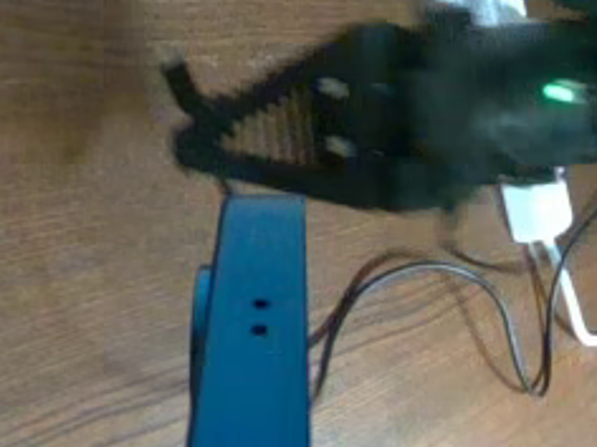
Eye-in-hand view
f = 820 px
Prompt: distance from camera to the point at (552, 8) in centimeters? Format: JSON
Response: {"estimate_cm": 74.3}

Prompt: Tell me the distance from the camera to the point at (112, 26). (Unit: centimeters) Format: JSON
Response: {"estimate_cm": 38.0}

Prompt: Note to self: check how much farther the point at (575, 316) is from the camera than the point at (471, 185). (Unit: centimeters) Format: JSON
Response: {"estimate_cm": 35.0}

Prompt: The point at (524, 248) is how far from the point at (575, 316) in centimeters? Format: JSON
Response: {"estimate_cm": 7.1}

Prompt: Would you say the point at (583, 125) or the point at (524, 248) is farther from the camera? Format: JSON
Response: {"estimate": "point at (524, 248)"}

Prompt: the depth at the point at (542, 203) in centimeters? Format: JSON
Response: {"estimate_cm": 60.7}

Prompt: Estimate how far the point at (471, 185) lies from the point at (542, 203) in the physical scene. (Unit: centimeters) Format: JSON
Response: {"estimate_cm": 33.8}

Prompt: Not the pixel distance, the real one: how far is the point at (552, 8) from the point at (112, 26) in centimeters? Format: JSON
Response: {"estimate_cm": 48.4}

